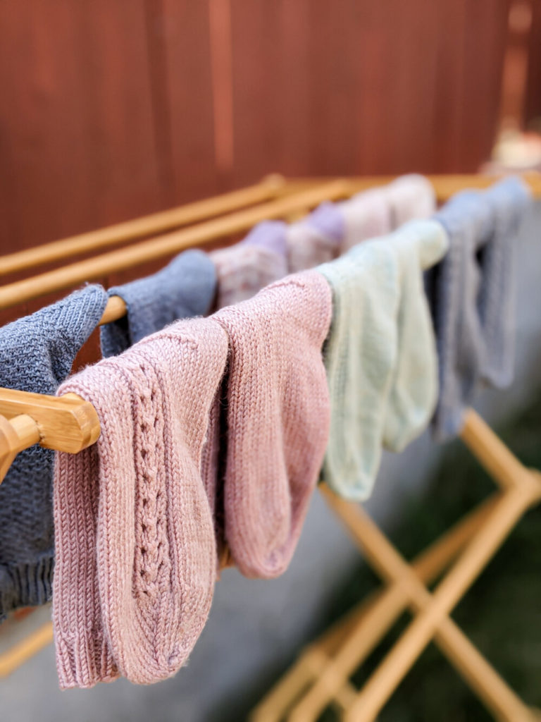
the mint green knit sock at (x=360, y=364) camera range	69cm.
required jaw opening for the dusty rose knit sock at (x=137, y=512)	9cm.
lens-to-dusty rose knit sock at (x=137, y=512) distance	52cm.
